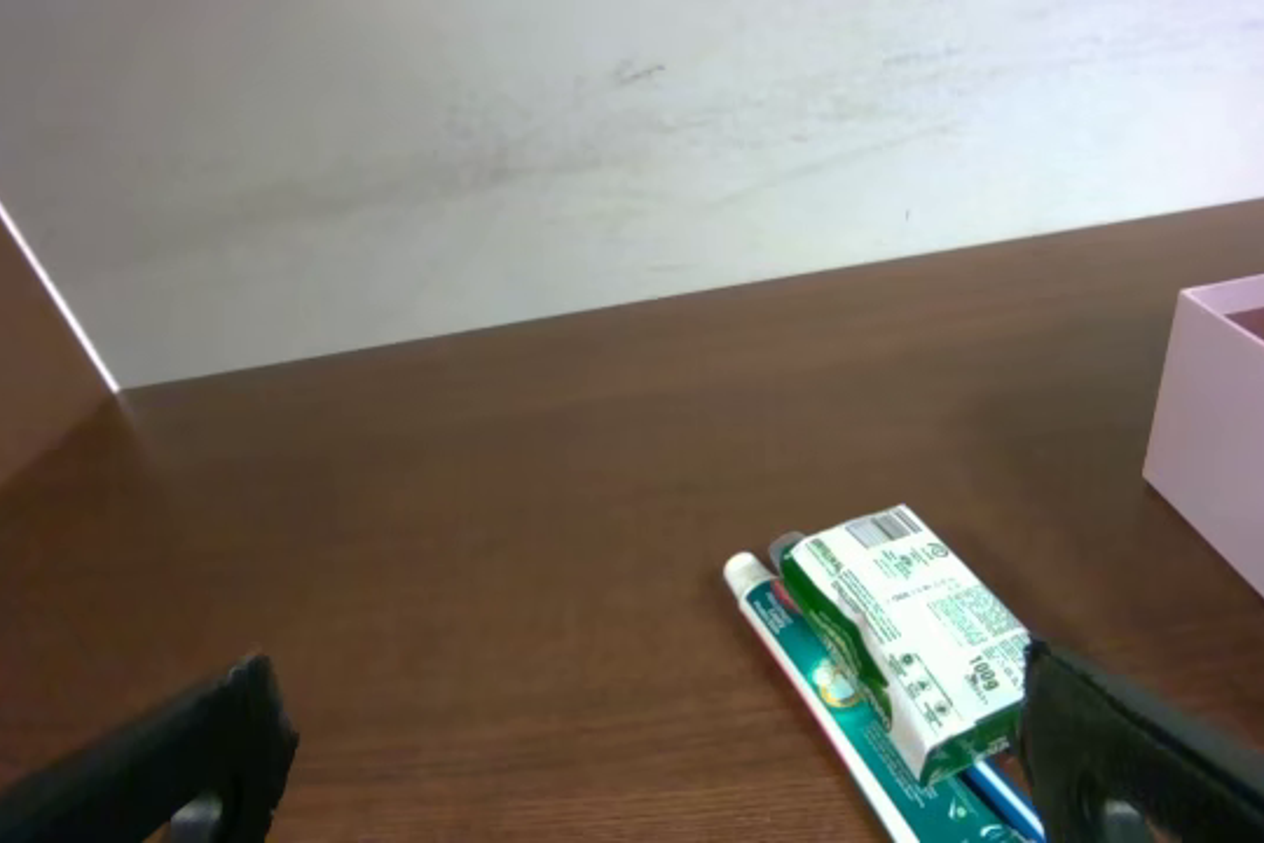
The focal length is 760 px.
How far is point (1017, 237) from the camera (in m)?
0.59
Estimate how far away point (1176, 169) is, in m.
0.56
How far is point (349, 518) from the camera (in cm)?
44.2
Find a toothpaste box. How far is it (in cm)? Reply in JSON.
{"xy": [925, 640], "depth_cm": 24.0}
